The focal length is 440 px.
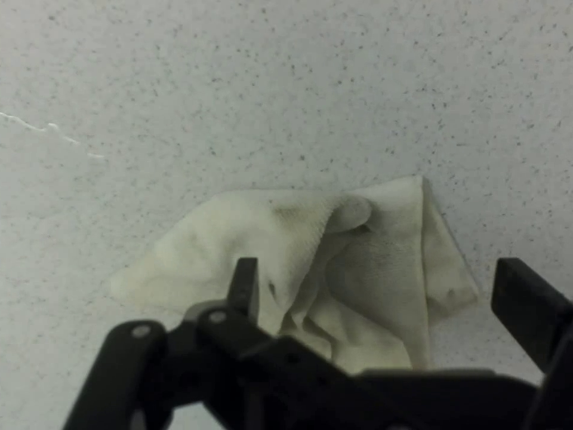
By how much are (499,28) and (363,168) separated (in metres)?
0.096

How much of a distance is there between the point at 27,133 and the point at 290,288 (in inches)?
6.43

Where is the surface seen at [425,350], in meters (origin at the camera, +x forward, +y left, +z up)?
(0.287, -0.092, -0.089)

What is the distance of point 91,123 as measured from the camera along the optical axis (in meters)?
0.234

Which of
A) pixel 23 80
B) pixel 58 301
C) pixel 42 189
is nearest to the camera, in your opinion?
pixel 23 80

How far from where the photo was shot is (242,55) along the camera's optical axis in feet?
0.732

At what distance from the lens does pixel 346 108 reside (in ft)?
0.765

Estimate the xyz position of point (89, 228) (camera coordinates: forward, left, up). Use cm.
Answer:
(25.7, 11.5, -0.8)

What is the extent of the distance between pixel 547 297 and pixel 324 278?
148 mm

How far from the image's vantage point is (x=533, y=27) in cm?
22.0

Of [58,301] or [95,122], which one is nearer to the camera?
[95,122]

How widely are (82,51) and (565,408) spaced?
9.42 inches

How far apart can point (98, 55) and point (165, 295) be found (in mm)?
134

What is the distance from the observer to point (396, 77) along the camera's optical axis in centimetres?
22.8

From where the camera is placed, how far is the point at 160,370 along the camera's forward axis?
10.5 centimetres

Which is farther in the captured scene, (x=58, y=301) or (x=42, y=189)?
(x=58, y=301)

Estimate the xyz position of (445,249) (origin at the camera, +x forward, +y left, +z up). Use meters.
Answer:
(0.260, -0.095, -0.020)

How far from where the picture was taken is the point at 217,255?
235mm

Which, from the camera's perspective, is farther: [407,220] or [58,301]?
[58,301]

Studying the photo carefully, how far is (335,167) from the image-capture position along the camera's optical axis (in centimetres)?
24.4

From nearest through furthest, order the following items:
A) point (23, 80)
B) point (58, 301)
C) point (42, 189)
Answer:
point (23, 80), point (42, 189), point (58, 301)

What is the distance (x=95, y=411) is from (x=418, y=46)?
0.213 m

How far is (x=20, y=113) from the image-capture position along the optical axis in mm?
232
